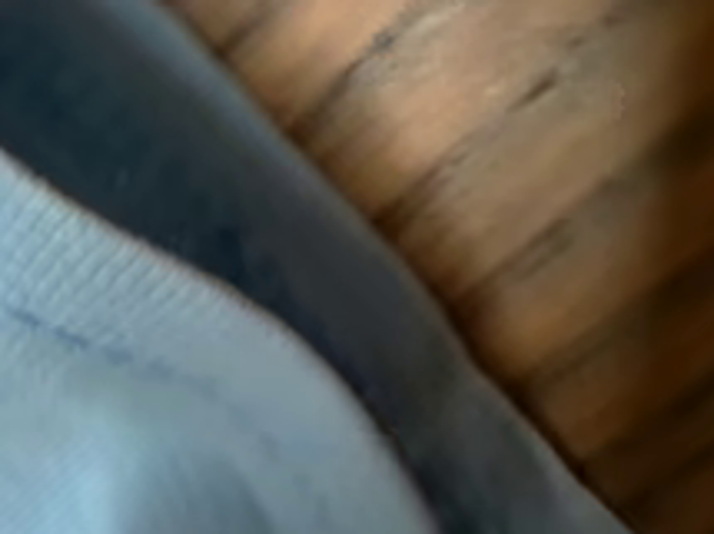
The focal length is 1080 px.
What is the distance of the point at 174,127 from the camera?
0.272 feet

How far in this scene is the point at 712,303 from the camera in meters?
0.080

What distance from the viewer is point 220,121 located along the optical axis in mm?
83

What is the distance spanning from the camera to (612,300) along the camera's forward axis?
82 mm

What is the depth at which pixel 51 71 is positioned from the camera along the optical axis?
0.272 ft

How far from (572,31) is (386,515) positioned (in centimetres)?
3.8

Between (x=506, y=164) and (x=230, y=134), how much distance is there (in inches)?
0.82

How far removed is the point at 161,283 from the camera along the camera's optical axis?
77mm

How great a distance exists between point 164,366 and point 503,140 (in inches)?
1.19

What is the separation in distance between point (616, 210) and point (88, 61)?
0.041 m

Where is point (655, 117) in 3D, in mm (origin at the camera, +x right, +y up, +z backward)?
(21, 10, -78)

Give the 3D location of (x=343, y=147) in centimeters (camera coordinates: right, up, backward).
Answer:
(-0.1, 0.9, -8.4)

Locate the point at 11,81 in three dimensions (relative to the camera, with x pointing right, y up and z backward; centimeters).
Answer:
(-2.6, 1.4, -8.3)

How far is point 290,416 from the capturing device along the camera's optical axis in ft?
0.263

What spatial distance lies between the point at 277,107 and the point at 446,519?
0.114 ft

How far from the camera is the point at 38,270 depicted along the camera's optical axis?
7.9cm

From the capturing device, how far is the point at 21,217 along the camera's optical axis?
0.077 meters

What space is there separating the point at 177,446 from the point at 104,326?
1.1 cm
